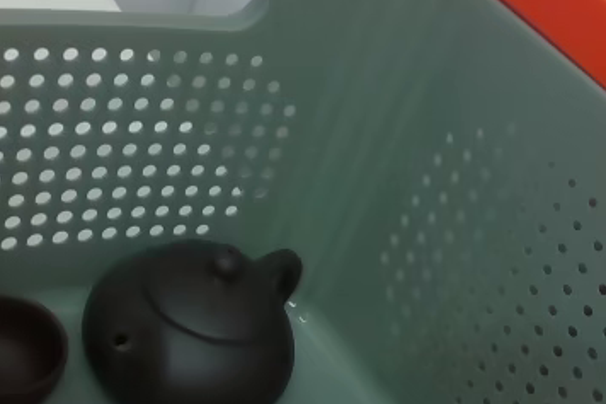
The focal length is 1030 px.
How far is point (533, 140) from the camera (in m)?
0.349
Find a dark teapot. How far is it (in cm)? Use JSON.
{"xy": [193, 341], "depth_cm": 35.8}
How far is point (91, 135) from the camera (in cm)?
36.1
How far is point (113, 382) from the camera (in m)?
0.368
